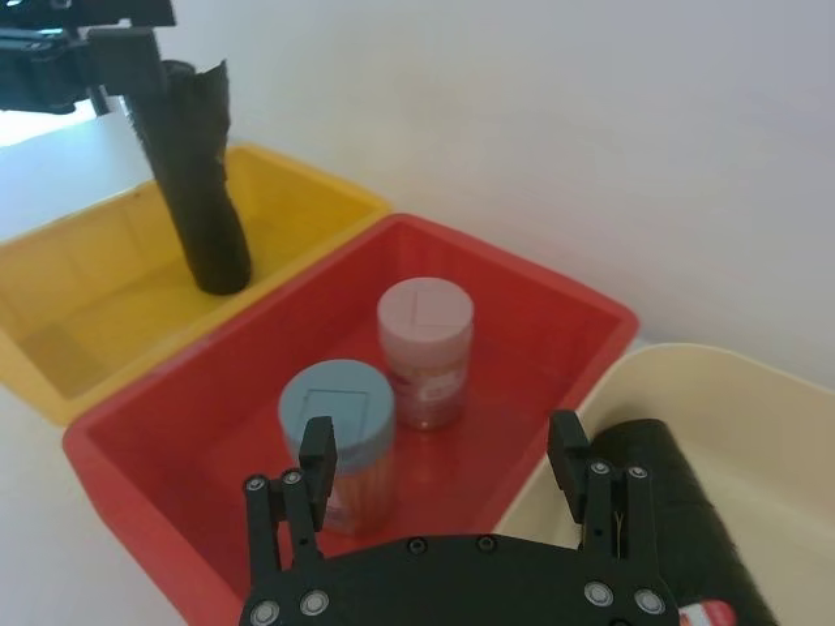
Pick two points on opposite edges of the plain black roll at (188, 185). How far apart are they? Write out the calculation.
Actual span ≈ 16.0 cm
Endpoints: (173, 62), (201, 288)
Span in pixels = √((201 − 173)² + (288 − 62)²) = 228 px
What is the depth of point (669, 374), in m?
0.272
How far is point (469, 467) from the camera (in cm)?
29.4
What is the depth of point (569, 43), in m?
0.314
